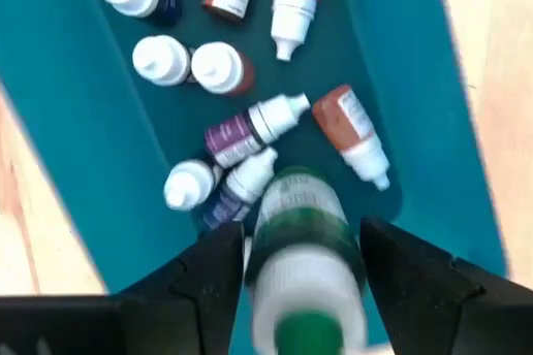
> how much further forward from the gripper tips to the bottle at pixel 339,113
(A) 24 millimeters (B) 45 millimeters (C) 157 millimeters (D) 84 millimeters
B
> Would you need to slide right to line up with the bottle at pixel 339,113?
(A) No (B) Yes
B
> Vertically, in the tool's frame, how far is it from the tool tip's line to the bottle at pixel 339,113?
(A) 29 millimeters up (B) 29 millimeters down
A
